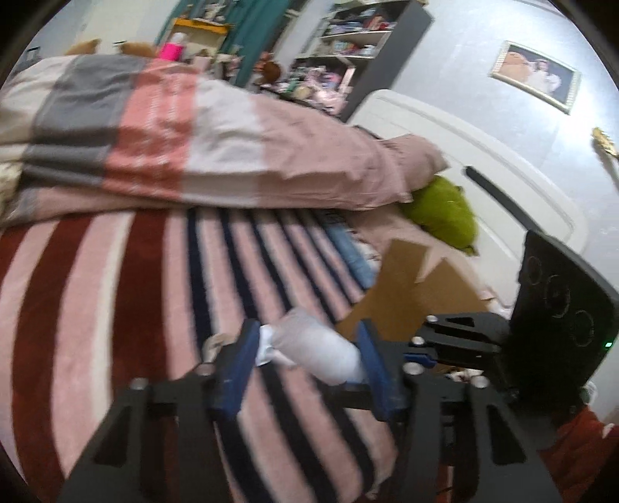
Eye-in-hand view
(1) Work out how far pixel <277, 357> is from the camera's viewpoint. A rough figure will do. Say it as you would aloud.
Solution: Eleven inches.
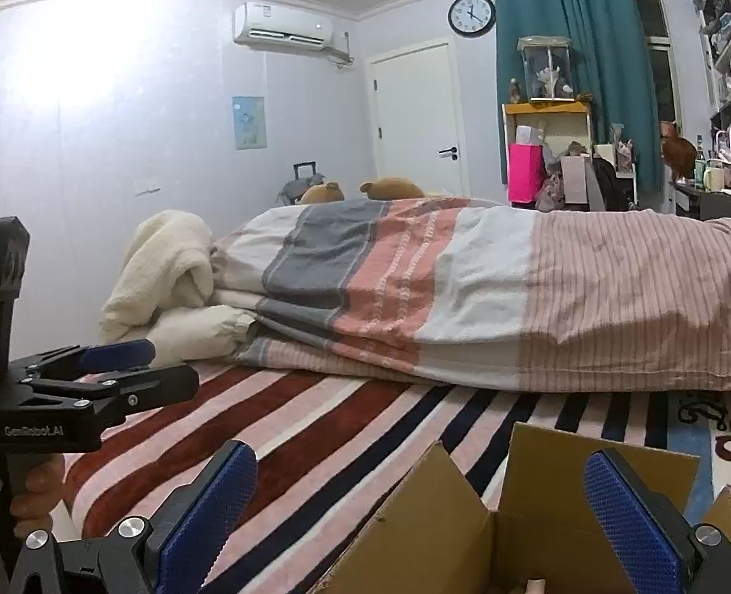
(2) Work out how far pixel <480, 118> is from the camera's viewpoint. A rough figure will do. Say it as you would aloud.
Solution: One hundred fourteen inches.
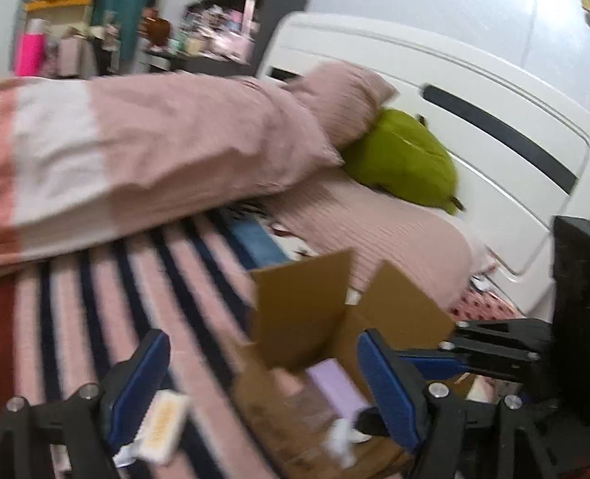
(3) Work out how far pixel <86, 86> is from the camera's viewpoint. A rough figure will do. Say it as you would aloud.
Solution: Sixteen inches.
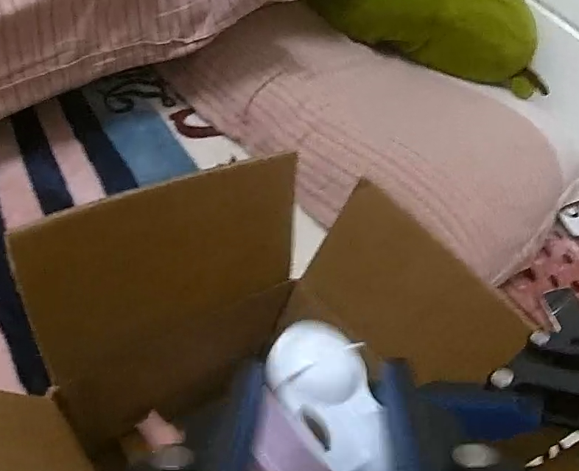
(4) Work out how far pixel <209, 22> is from the camera's viewpoint. A rough figure will do. Say it as you would aloud.
Solution: Seventeen inches.
